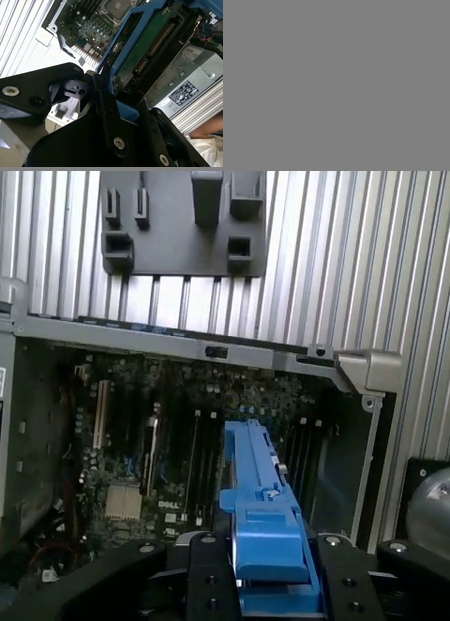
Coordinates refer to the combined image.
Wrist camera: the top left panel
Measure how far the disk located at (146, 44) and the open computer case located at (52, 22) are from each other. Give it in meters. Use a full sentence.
Between the disk located at (146, 44) and the open computer case located at (52, 22), the distance is 0.262 meters.

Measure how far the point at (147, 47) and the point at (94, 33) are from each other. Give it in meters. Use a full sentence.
Between the point at (147, 47) and the point at (94, 33), the distance is 0.370 meters.

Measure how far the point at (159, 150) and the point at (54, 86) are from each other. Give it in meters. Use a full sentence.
Between the point at (159, 150) and the point at (54, 86), the distance is 0.075 meters.

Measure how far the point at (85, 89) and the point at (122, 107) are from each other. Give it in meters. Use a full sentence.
Between the point at (85, 89) and the point at (122, 107), the distance is 0.032 meters.

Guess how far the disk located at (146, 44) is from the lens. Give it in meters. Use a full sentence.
The distance from the camera to the disk located at (146, 44) is 0.110 meters.

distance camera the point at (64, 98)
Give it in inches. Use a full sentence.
The point at (64, 98) has a depth from the camera of 4.2 inches.

